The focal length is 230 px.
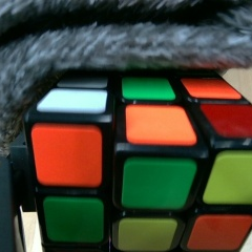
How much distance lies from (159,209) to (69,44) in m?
0.063

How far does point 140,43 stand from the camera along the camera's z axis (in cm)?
8.1

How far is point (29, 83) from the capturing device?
0.284 feet

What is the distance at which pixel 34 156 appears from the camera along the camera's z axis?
0.196 feet

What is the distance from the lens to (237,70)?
0.240m

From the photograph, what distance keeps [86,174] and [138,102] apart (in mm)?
26

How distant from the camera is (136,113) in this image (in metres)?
0.065

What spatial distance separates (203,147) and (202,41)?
0.140 feet

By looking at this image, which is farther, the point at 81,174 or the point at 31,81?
the point at 31,81

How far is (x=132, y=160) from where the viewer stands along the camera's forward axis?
55mm

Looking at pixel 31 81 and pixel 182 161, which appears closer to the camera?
pixel 182 161

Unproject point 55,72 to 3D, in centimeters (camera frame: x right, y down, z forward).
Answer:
(-2.6, -1.9, 8.2)

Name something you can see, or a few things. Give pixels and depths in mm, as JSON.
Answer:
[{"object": "cloth", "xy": [107, 36], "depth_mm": 81}, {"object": "colour-tiled puzzle cube", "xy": [154, 178], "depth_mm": 58}]

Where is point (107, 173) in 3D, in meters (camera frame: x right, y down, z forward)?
(-0.005, 0.013, 0.062)

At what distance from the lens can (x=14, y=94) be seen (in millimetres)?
89

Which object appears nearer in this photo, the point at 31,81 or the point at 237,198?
the point at 237,198

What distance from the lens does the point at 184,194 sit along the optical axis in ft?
0.202

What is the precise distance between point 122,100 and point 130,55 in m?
0.022
